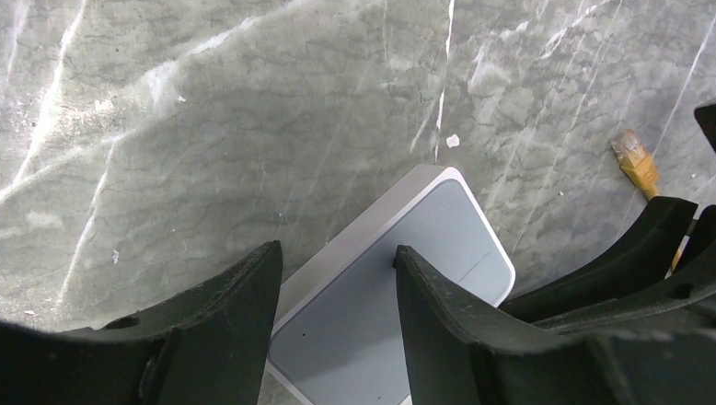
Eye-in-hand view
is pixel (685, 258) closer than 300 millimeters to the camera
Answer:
Yes
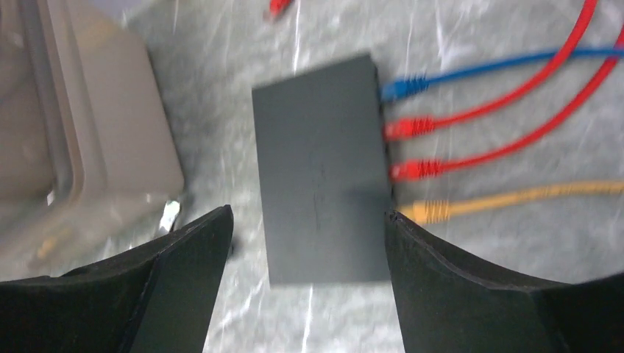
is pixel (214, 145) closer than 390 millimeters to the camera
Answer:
Yes
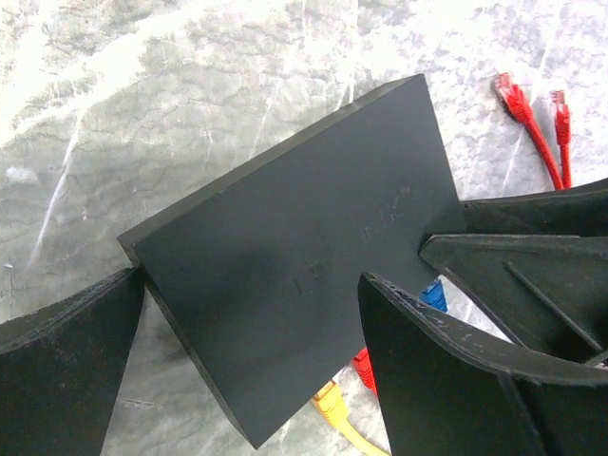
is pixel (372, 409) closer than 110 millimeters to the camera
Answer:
No
